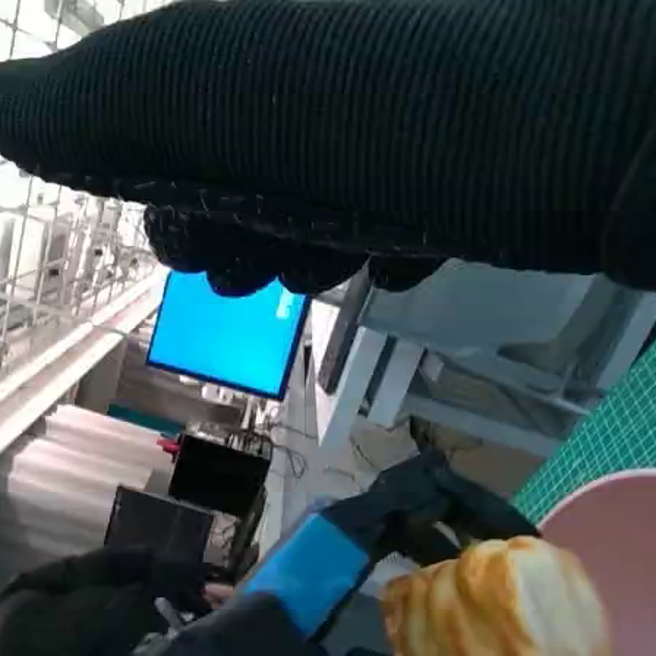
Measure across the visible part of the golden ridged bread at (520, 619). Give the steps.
True size: about 6.4 cm
Edge pixels: (391, 642), (601, 606)
Size in the image = sqrt((601 - 391)^2 + (642 - 606)^2) = 213 px
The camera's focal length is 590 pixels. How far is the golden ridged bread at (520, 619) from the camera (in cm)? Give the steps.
Depth = focal length * true size / size in the image = 590 * 6.4 / 213 = 17.7 cm
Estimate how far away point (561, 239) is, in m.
0.074
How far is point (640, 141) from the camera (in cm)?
6.7
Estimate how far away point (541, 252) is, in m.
0.076
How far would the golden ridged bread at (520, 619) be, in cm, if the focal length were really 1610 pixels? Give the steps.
Depth = focal length * true size / size in the image = 1610 * 6.4 / 213 = 48.4 cm
